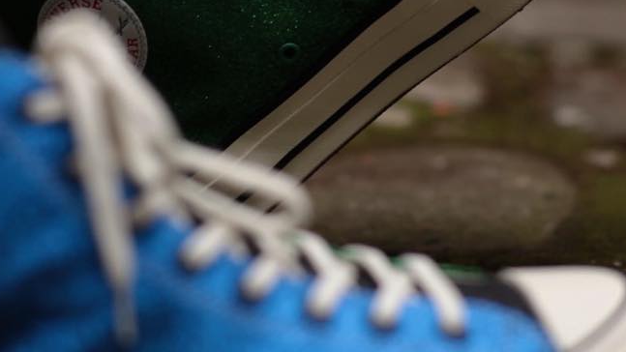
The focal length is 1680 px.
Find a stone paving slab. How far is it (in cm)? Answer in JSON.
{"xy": [439, 199], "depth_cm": 71.7}
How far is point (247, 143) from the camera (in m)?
0.643
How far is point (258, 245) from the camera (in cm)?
48.0
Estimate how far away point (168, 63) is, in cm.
63.3
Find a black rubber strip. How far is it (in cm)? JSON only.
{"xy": [373, 85], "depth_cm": 65.3}
